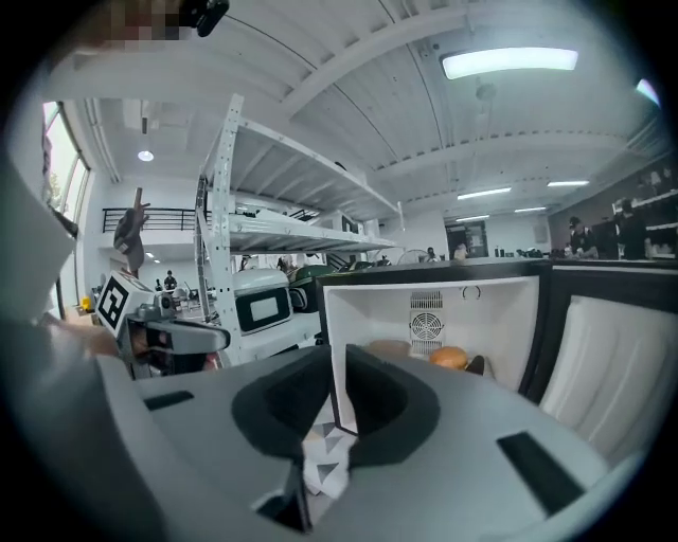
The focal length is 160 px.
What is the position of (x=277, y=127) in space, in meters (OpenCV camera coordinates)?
(-0.658, -1.508, 1.323)

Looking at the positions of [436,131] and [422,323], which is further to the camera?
[436,131]

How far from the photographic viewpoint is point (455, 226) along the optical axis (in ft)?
14.535

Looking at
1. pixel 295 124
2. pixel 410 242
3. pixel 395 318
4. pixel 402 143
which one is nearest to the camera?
pixel 395 318

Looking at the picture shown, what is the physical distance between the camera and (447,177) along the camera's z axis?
2655mm

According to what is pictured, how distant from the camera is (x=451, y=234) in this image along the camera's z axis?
14.691 feet

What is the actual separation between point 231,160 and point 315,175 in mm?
597

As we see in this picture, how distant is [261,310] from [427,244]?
15.818ft

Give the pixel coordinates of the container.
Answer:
[390, 347]

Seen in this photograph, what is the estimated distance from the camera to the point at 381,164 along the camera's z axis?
2398 mm

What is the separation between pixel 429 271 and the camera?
0.744ft

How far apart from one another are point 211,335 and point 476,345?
0.558m

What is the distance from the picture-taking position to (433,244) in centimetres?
424.0

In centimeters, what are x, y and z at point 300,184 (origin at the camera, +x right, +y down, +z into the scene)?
(-26.6, -58.3, 102.7)

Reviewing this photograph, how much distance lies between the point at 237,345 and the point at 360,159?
2.750 meters

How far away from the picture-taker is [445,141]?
5.508 feet

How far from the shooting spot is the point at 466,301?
0.346 metres

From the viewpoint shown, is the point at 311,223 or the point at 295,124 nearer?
the point at 311,223
